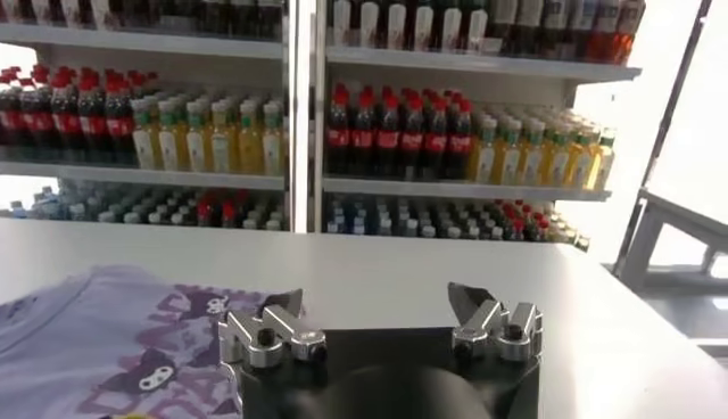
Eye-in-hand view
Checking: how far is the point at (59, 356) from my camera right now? 0.318 m.
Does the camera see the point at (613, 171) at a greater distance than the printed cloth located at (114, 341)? yes
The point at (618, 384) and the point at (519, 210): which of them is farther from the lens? The farther one is the point at (519, 210).
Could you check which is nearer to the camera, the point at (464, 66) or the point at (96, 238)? It's the point at (96, 238).
